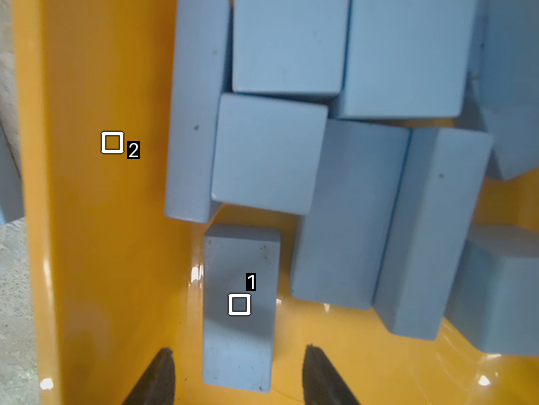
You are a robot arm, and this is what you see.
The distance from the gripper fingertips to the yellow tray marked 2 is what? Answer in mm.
about 73 mm
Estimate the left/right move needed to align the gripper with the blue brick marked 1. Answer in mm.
left: 1 mm
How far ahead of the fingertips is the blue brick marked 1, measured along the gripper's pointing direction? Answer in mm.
about 18 mm
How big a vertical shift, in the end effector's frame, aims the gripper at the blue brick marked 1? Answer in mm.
up: 3 mm
